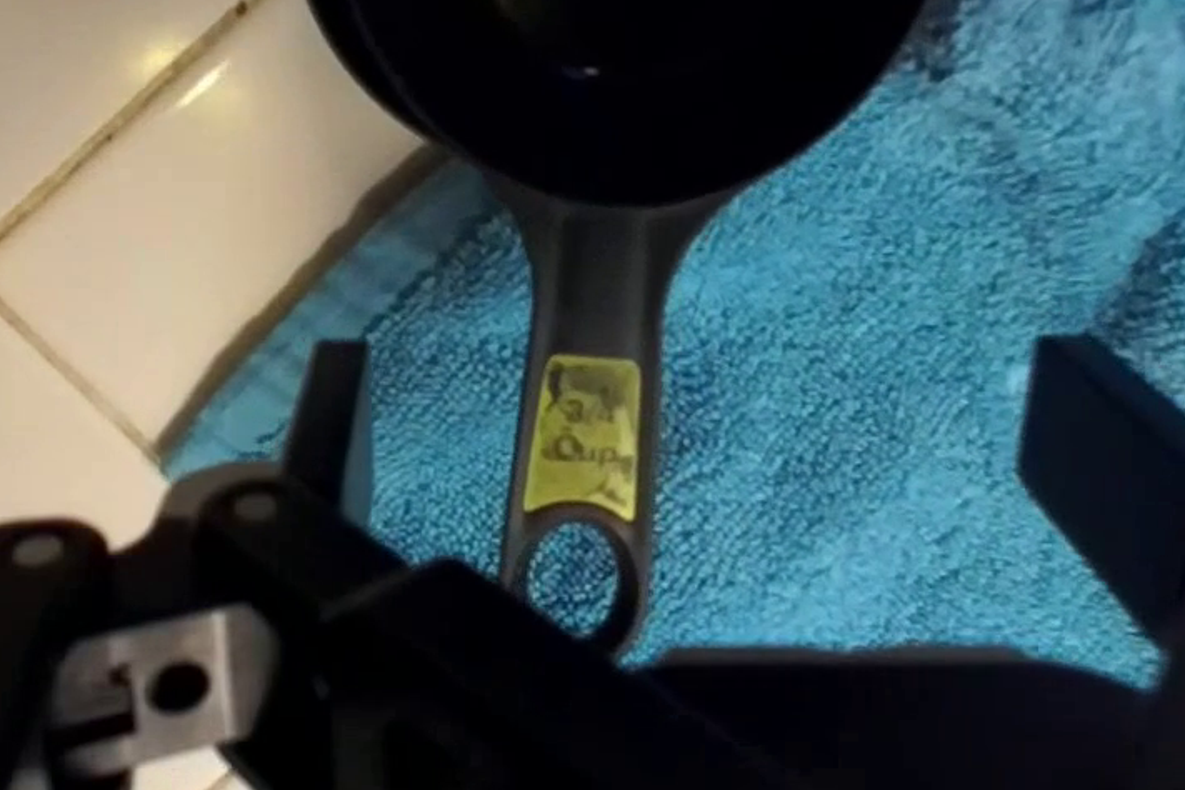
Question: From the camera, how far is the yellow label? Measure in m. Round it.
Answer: 0.19 metres

